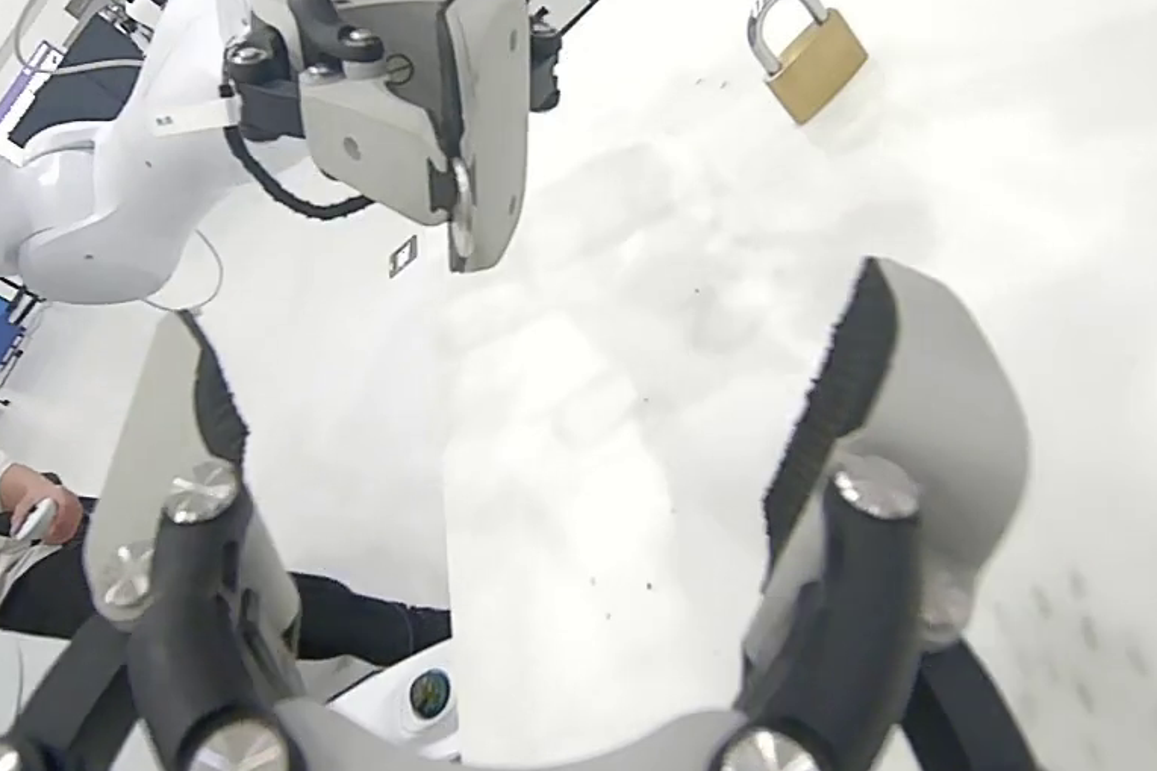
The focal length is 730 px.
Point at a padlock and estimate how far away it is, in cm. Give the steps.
Pixel: (824, 56)
Edge pixels: (766, 73), (839, 14)
Size in pixels = sqrt((839 - 766)**2 + (73 - 14)**2) = 94 px
Real size ~ 4.1 cm
Depth = focal length * real size / size in pixels = 730 * 4.1 / 94 = 31.8 cm
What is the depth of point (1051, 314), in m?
0.222
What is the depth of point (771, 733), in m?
0.058
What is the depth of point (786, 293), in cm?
30.4
